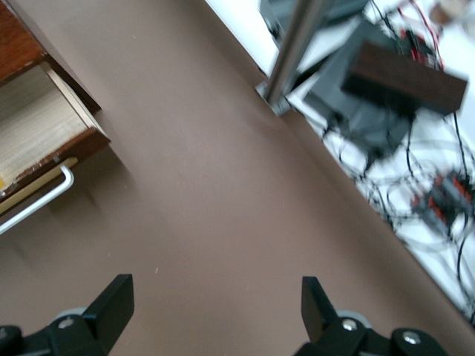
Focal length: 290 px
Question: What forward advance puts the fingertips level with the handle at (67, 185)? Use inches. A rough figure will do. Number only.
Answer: 12

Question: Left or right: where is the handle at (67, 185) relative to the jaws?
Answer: left

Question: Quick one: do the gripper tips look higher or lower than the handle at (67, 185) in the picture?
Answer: lower

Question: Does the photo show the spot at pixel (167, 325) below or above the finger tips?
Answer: below

